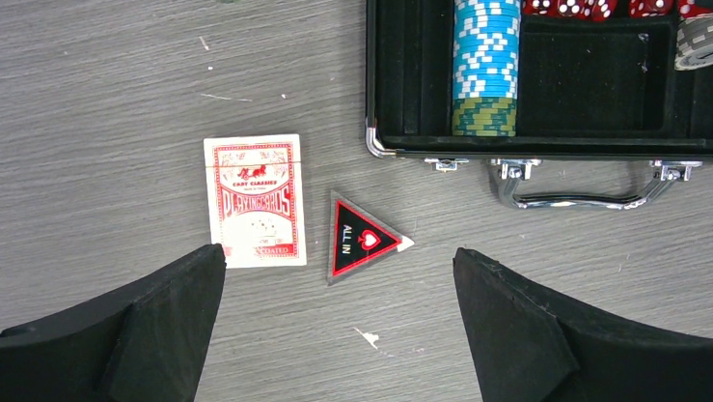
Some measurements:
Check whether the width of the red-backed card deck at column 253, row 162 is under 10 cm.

Yep.

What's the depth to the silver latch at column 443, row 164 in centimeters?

~26.7 cm.

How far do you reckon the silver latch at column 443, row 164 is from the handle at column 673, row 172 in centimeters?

~15.2 cm.

